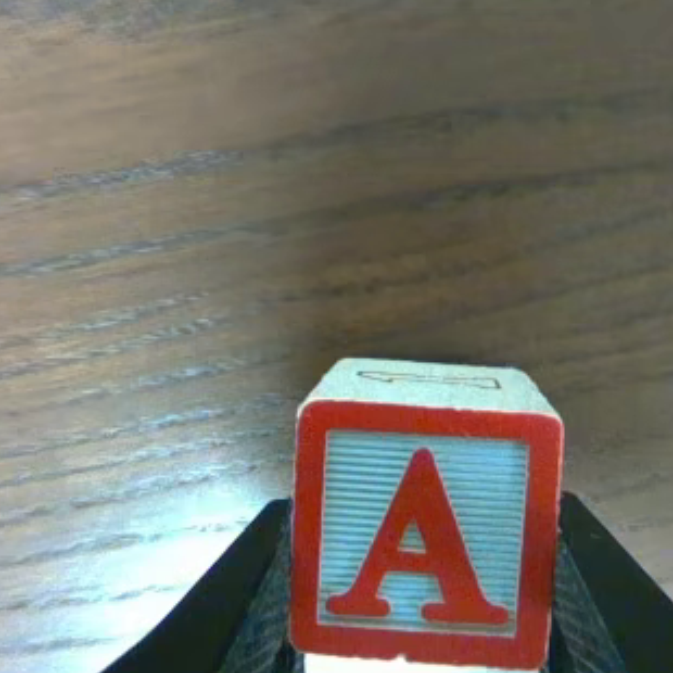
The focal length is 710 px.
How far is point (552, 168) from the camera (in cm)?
10.9
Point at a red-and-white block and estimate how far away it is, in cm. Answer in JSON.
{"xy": [428, 439], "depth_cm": 8.0}
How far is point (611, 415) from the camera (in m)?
0.111
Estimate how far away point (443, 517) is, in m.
0.080
